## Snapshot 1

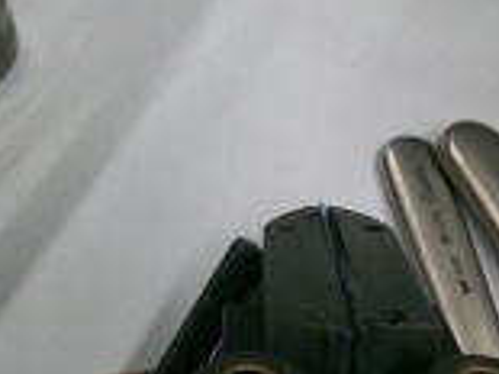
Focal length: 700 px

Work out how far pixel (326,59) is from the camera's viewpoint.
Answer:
6.4 inches
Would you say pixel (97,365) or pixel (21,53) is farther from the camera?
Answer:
Pixel (21,53)
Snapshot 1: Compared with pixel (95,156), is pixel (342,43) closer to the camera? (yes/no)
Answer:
No
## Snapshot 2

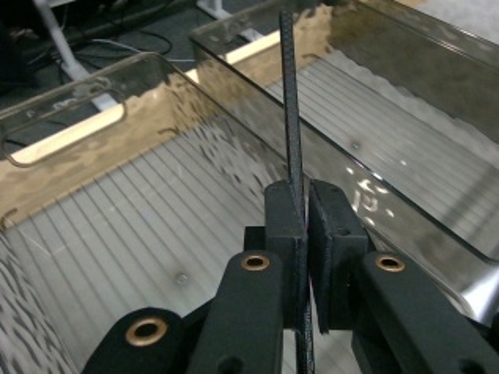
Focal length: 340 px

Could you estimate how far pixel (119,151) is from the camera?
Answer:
11.3 inches
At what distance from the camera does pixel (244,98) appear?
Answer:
9.7 inches
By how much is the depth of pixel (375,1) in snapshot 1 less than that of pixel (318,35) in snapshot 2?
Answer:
7.3 inches
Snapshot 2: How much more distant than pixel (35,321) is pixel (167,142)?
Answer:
4.2 inches
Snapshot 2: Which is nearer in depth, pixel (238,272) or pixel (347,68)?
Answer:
Pixel (238,272)
